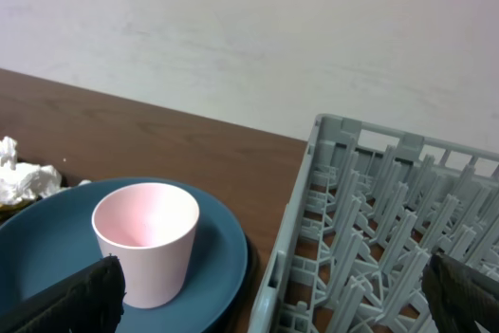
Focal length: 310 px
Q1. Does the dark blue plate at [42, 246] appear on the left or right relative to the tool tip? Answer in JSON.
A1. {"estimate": "left"}

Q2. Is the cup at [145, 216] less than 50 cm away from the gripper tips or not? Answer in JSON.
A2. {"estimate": true}

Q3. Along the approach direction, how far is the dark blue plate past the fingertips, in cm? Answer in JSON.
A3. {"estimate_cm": 14.2}

